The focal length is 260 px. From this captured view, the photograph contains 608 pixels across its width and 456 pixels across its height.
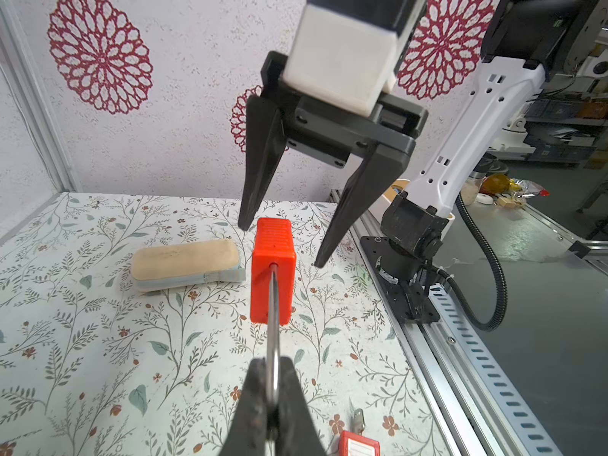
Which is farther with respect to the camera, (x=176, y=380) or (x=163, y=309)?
(x=163, y=309)

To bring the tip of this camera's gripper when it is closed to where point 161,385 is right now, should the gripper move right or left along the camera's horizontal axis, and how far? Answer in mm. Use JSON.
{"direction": "left", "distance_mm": 163}

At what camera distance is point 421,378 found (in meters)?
0.371

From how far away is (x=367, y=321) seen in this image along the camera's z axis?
0.428m

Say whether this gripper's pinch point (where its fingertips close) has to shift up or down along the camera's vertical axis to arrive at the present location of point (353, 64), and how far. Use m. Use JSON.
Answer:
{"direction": "up", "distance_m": 0.102}

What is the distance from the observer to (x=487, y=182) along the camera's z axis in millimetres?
860

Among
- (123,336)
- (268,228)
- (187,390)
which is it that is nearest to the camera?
(268,228)

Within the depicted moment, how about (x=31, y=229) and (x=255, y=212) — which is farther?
(x=31, y=229)

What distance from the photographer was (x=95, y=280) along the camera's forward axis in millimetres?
393

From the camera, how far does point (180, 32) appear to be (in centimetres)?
50.2

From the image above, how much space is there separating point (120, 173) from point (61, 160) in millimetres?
137

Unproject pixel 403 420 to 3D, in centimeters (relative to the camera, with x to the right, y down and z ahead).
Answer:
(11.6, 21.6, 32.6)

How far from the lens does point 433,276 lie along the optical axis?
0.531 metres

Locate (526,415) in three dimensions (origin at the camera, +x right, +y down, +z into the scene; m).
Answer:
(0.271, 0.217, 0.360)

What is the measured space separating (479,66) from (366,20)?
38.9cm

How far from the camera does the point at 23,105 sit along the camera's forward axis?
18.96 inches

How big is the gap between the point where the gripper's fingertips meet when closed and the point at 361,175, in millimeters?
111

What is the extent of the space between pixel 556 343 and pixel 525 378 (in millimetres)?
107

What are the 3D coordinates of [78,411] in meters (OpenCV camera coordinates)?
(-0.257, 0.197, 0.260)

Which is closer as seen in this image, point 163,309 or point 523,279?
point 163,309

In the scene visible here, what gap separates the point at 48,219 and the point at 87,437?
46.3 centimetres

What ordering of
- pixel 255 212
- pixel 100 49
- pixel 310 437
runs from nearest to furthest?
pixel 310 437 → pixel 255 212 → pixel 100 49

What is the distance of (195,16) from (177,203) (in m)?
0.375

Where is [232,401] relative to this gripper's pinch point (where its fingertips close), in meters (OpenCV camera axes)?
(-0.074, 0.146, 0.207)

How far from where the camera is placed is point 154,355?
0.322 meters

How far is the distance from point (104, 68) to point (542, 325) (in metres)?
0.957

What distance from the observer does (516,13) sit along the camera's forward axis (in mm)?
342
